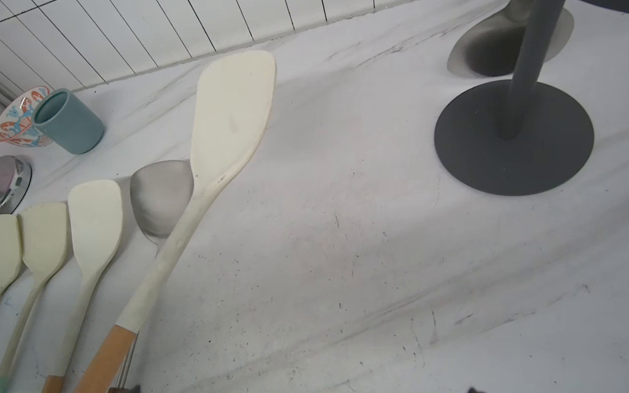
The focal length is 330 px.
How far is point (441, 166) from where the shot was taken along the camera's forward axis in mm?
355

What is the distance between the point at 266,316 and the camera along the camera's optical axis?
0.322 meters

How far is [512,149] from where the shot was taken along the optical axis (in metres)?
0.337

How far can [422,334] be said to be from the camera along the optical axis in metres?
0.278

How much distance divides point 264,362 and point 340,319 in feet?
0.267

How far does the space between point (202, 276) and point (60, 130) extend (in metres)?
0.353

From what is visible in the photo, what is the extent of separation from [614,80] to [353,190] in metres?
0.278

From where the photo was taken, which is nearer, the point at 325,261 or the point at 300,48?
the point at 325,261

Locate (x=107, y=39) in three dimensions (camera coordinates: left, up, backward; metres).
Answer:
(0.383, 0.268, -0.611)

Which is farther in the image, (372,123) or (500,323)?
(372,123)

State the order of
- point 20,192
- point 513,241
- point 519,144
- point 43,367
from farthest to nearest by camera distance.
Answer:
point 20,192
point 43,367
point 519,144
point 513,241

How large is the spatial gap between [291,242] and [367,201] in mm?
92

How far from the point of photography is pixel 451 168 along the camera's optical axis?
1.138ft

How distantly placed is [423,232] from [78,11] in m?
0.662

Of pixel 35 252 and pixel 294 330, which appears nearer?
pixel 294 330

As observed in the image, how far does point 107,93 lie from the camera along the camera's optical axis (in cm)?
62.5

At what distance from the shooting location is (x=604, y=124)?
0.329 m

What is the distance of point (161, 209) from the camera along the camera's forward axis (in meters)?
0.404

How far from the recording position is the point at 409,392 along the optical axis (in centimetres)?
25.9

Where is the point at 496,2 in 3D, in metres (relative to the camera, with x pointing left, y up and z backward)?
(-0.236, 0.233, -0.453)

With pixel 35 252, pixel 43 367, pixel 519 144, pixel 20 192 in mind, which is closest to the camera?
pixel 519 144

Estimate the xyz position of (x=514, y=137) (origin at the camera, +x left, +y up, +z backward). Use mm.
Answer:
(-201, 54, -342)

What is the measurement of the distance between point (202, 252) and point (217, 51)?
39.3cm
